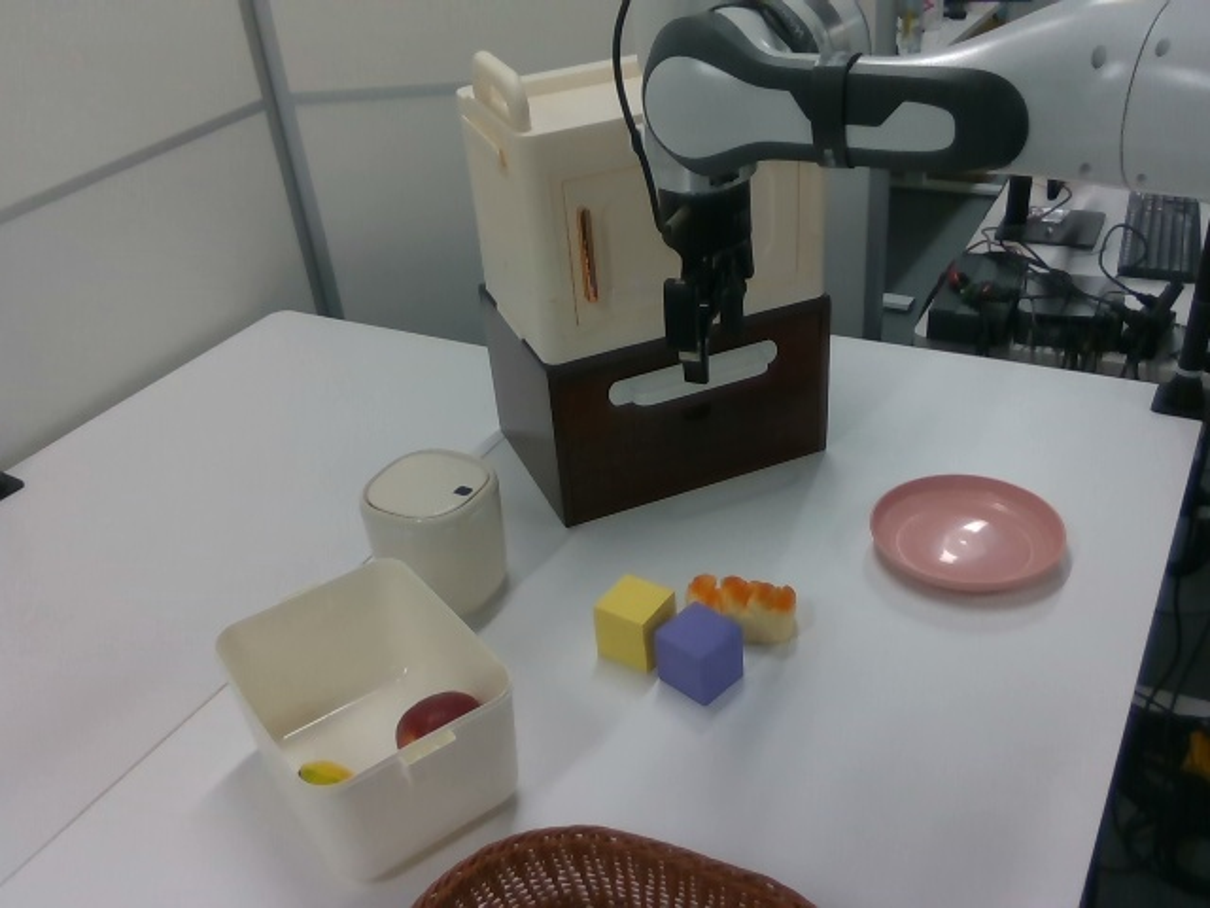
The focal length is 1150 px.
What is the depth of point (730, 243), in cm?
93.7
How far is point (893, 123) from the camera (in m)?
0.68
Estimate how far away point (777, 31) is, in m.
0.76
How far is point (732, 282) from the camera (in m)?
1.02
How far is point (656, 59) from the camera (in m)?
0.76
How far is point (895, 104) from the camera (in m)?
0.68
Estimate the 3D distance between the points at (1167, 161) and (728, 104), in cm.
25.8
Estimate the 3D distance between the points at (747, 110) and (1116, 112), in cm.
21.5
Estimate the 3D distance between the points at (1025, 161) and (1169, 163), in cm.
7.7
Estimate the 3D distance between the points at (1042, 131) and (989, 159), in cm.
3.2
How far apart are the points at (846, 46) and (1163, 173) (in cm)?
24.7
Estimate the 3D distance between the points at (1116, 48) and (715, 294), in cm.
39.0
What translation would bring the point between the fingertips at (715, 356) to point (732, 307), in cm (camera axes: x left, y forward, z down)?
-1.7, 1.6, -4.6
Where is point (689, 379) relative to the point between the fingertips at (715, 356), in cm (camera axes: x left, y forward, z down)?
2.7, -4.3, 2.3
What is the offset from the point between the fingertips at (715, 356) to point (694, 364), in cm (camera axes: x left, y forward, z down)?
2.3, -5.5, 1.1
